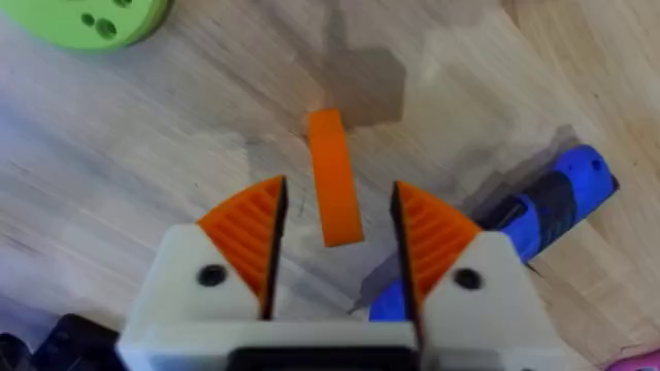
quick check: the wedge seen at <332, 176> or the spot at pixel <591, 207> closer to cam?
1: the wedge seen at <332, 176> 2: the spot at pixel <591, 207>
1
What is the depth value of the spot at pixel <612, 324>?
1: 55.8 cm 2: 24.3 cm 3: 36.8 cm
3
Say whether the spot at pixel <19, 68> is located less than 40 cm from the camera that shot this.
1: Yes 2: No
1
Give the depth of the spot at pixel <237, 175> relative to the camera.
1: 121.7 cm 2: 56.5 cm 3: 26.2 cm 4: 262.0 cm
3
